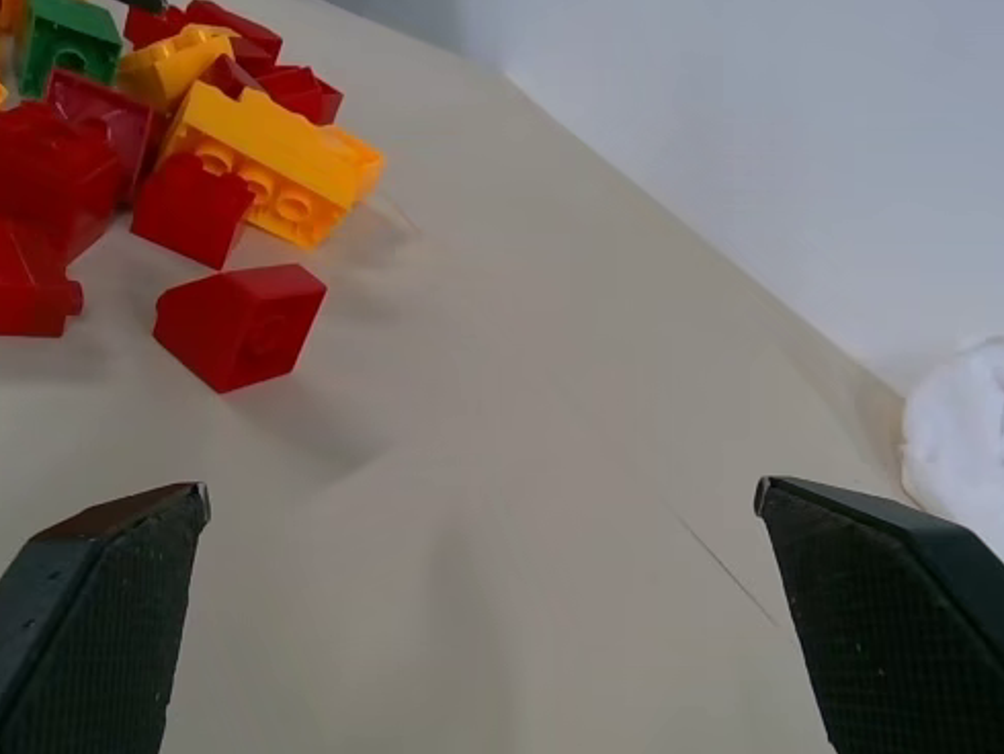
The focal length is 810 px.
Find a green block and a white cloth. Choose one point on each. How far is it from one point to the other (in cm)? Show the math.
Green block: pixel (72, 33), depth ≈ 26.7 cm
White cloth: pixel (990, 423), depth ≈ 43.8 cm
Offset in the image plane ≈ 44.2 cm
Depth offset = 43.8 − 26.7 = 17.1 cm
Straight-line distance = √(offset in the image plane² + depth offset²) = √(44.2² + 17.1²) = 47.4 cm
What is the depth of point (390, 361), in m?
0.29
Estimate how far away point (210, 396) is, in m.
0.22
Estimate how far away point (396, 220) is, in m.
0.40
